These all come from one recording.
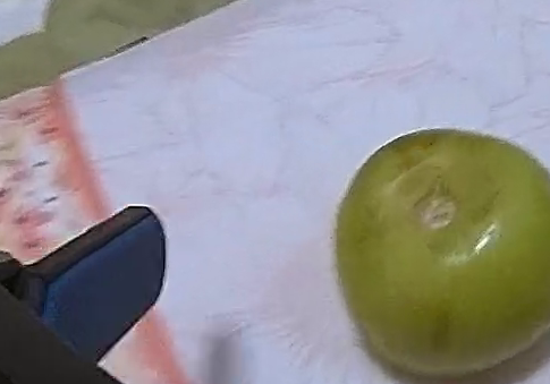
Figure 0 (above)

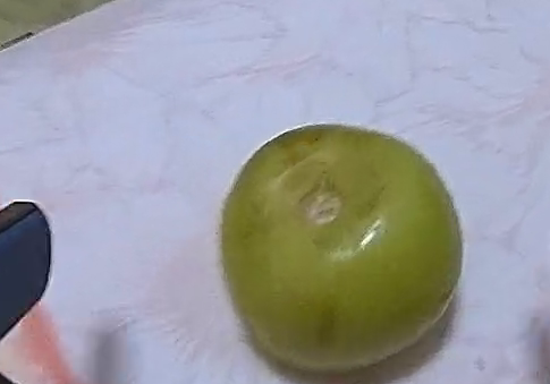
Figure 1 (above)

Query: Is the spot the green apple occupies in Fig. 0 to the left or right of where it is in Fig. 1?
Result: right
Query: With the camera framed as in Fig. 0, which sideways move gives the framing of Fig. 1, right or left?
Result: right
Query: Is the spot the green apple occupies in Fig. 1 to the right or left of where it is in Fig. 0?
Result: left
